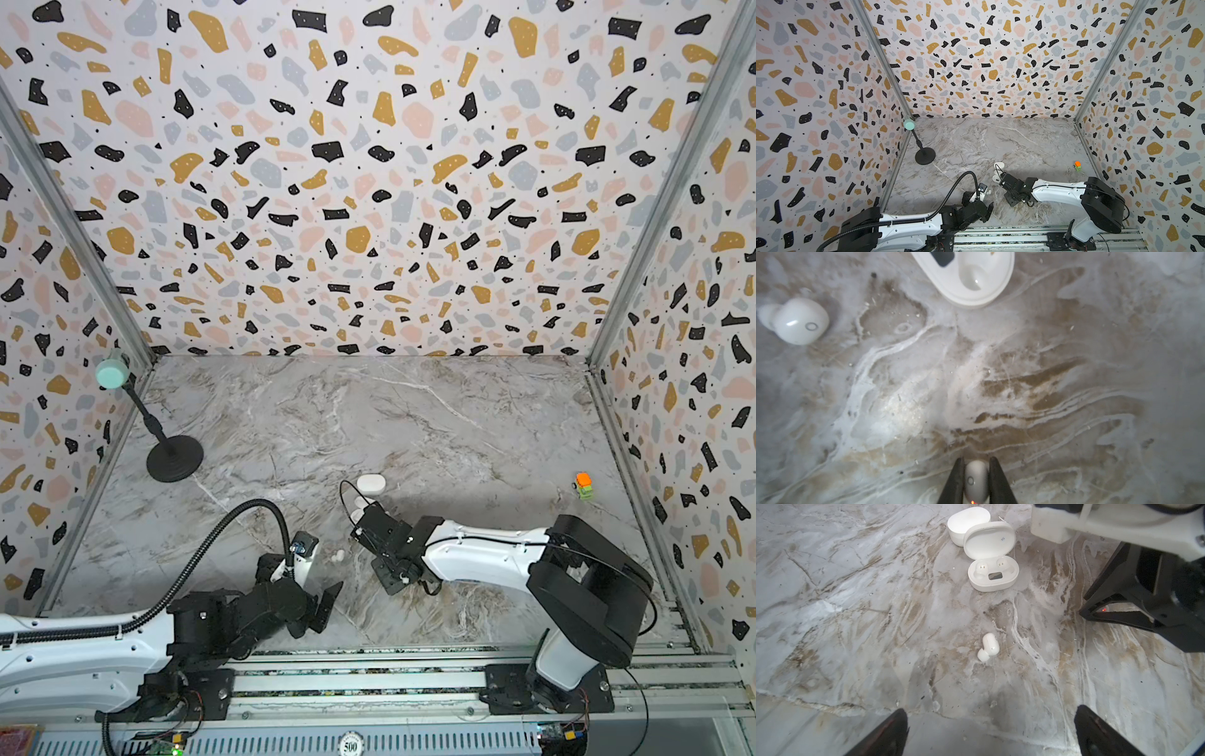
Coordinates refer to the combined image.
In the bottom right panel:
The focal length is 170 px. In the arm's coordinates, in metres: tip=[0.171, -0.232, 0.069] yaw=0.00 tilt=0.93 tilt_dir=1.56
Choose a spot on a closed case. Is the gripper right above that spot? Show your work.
Closed case: pixel (966, 522)
Where the gripper would land: (987, 717)
Gap right in the image ≈ -0.028 m
Gap up in the image ≈ 0.210 m
Image right, in the arm's axes = (cos(yaw), sin(yaw)) = (cos(0.00), sin(0.00)) = (1.000, 0.000)
Image up, in the arm's axes = (-sin(yaw), cos(yaw)) = (0.000, 1.000)
Move = gap right × image right + gap up × image up = -0.028 × (1.000, 0.000) + 0.210 × (0.000, 1.000) = (-0.028, 0.210) m
Goal = tip + move = (0.171, -0.232) + (-0.028, 0.210) = (0.143, -0.022) m
Distance to move = √((-0.028)² + 0.210²) = 0.212 m
Lined up (within 0.02 m)? 0.212 ≥ 0.02, so no
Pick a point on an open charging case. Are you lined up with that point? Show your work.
Open charging case: pixel (994, 576)
Where the gripper would land: (987, 717)
Gap right in the image ≈ 0.007 m
Gap up in the image ≈ 0.132 m
Image right, in the arm's axes = (cos(yaw), sin(yaw)) = (cos(0.00), sin(0.00)) = (1.000, 0.000)
Image up, in the arm's axes = (-sin(yaw), cos(yaw)) = (0.000, 1.000)
Move = gap right × image right + gap up × image up = 0.007 × (1.000, 0.000) + 0.132 × (0.000, 1.000) = (0.007, 0.132) m
Goal = tip + move = (0.171, -0.232) + (0.007, 0.132) = (0.178, -0.100) m
Distance to move = √(0.007² + 0.132²) = 0.132 m
Lined up (within 0.02 m)? 0.132 ≥ 0.02, so no
